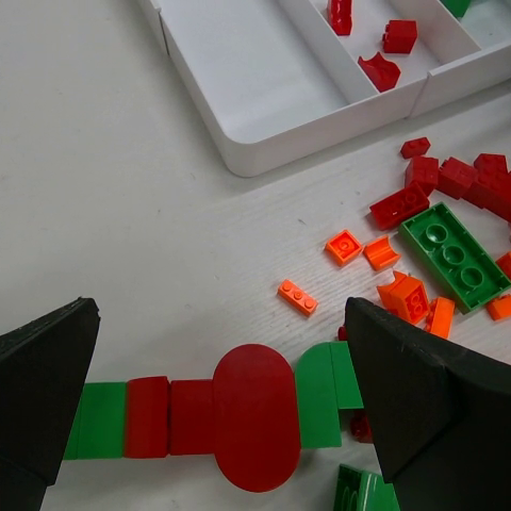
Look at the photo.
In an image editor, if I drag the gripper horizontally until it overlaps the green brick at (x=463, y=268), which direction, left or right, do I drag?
right
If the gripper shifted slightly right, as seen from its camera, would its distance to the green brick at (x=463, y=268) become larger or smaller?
smaller
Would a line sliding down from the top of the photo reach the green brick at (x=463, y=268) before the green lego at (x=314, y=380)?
yes
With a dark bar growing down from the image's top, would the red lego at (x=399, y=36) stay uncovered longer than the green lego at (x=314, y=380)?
no
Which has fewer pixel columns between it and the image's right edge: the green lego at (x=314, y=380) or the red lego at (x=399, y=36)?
the red lego
